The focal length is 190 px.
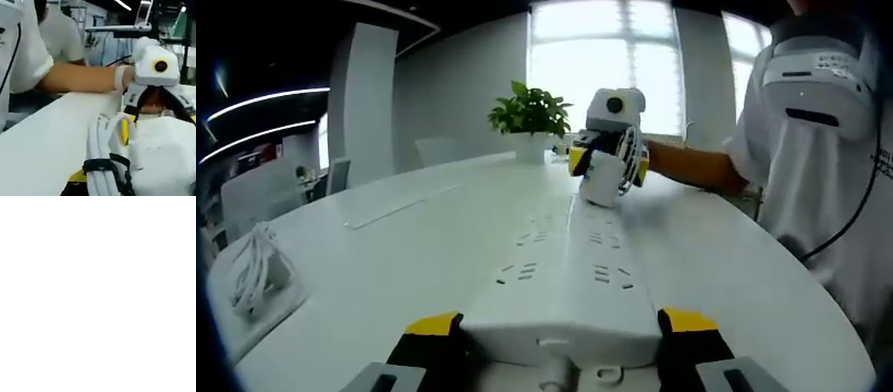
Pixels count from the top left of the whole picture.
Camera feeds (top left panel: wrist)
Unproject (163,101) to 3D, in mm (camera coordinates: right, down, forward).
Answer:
(122, 8, 343)

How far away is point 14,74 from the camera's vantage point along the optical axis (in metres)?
0.476

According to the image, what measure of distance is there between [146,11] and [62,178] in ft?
2.582

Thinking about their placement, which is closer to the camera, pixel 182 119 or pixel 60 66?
pixel 182 119

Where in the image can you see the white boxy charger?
(163, 165)

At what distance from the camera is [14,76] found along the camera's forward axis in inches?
18.89

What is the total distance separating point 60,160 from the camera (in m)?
0.237

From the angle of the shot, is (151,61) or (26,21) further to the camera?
(26,21)

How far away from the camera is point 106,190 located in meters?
0.074

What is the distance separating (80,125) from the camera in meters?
0.329

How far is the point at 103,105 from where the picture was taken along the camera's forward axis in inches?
16.46

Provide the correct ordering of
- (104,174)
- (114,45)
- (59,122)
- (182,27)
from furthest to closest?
(182,27)
(114,45)
(59,122)
(104,174)

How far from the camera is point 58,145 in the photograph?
0.270 metres

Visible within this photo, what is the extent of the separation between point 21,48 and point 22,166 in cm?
31.3

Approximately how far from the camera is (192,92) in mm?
521

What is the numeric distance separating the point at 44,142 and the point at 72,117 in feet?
0.319

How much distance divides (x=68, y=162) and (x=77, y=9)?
5882mm

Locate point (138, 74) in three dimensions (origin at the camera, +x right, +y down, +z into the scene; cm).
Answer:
(7.1, -4.0, 32.4)
